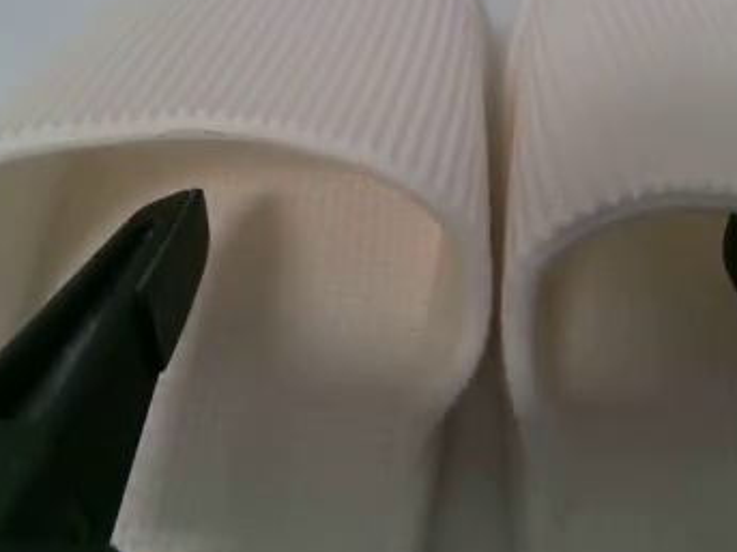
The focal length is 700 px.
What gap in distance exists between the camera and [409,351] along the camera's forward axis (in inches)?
5.28

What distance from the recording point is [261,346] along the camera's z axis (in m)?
0.136

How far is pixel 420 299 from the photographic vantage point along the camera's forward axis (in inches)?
5.46

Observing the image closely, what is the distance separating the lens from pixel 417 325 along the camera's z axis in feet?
0.448

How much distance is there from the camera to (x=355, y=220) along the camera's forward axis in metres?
0.147

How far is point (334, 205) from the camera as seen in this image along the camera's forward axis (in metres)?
0.148

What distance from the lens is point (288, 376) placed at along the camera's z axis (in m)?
0.133

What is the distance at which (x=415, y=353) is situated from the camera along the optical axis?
134 mm

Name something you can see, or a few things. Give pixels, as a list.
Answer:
- cream slippers [321, 142]
